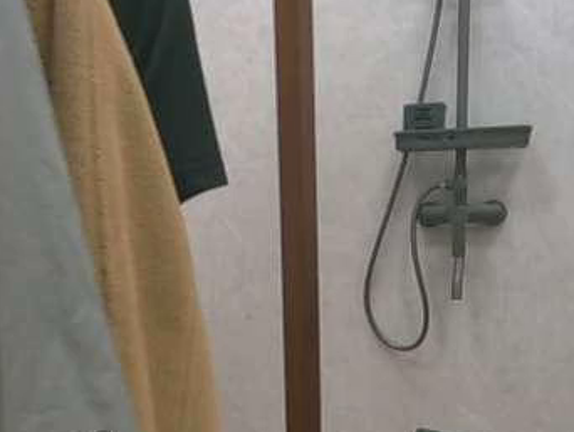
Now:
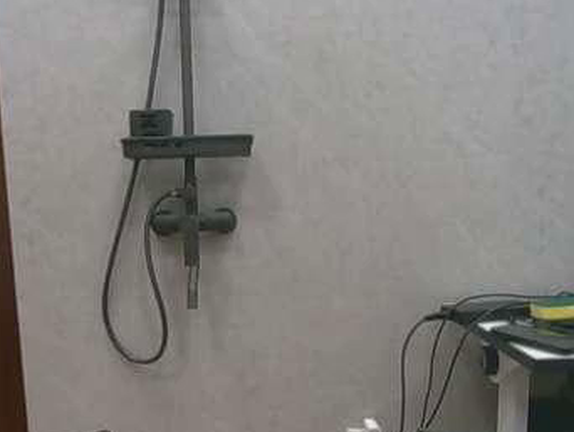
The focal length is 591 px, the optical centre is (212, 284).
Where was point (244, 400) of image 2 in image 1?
[503, 395]
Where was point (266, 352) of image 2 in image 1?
[530, 347]
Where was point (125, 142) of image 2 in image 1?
[397, 135]
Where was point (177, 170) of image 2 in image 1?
[447, 162]
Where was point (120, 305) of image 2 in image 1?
[381, 292]
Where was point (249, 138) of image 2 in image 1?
[526, 129]
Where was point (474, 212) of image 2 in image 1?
out of view
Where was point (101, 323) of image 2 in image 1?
[362, 309]
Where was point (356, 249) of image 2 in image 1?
out of view
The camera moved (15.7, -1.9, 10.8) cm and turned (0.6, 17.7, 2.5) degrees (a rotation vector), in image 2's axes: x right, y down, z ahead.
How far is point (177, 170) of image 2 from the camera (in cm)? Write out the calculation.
In image 1: (447, 162)
Lens distortion: small
Corrected for the turn = (447, 162) rotated by (-0.6, -17.7, -2.5) degrees = (248, 171)
Shift in x = 248 - 177 = 71 px
Pixels from centre = 248 - 212 = 36 px
Depth = (focal length * move right - pixels from centre * move ahead) / shift = (591 * 15.7 - 36 * 10.8) / 71 = (9278.7 - 388.8) / 71 = 8889.9 / 71 = 125.2 cm
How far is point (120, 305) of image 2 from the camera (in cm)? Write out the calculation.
In image 1: (381, 292)
Lens distortion: small
Corrected for the turn = (381, 292) rotated by (-0.6, -17.7, -2.5) degrees = (194, 295)
Shift in x = 194 - 120 = 74 px
Pixels from centre = 194 - 212 = -18 px
Depth = (focal length * move right - pixels from centre * move ahead) / shift = (591 * 15.7 - (-18) * 10.8) / 74 = (9278.7 - (-194.4)) / 74 = 9473.1 / 74 = 128.0 cm
